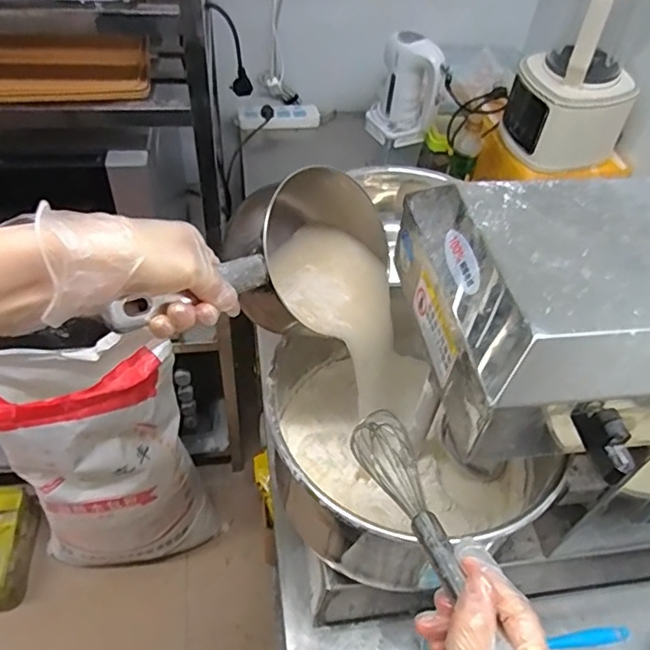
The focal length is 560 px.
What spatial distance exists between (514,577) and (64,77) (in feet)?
2.998

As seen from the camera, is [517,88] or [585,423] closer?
[585,423]

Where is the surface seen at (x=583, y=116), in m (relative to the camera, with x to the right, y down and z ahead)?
(0.457, -0.369, 0.983)

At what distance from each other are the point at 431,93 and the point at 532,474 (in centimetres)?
85.5

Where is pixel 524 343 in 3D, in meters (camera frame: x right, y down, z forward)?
(0.128, 0.012, 0.356)

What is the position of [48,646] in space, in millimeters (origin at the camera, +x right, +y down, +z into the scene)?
(-651, 757, 1311)

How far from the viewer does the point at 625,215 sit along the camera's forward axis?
0.445 m

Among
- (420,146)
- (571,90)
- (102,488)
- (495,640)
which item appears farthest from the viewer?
(420,146)

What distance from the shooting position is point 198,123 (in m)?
0.831

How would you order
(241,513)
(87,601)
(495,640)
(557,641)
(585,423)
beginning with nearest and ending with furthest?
(495,640) < (585,423) < (557,641) < (87,601) < (241,513)

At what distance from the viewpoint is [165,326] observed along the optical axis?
0.365 metres

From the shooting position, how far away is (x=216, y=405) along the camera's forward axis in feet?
4.975

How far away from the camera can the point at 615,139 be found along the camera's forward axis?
1.036 metres

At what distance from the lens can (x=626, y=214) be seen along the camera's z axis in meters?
0.446

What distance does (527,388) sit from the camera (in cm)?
35.7

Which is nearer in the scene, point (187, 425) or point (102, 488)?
point (102, 488)

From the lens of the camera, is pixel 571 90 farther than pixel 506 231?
Yes

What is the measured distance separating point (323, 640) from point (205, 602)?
886 millimetres

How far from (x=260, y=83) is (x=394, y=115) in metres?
0.410

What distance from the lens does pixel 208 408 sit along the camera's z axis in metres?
1.508

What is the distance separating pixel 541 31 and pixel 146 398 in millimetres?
1253

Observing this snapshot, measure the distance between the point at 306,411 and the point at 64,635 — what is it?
1097 mm

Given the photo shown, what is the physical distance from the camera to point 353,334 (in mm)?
522
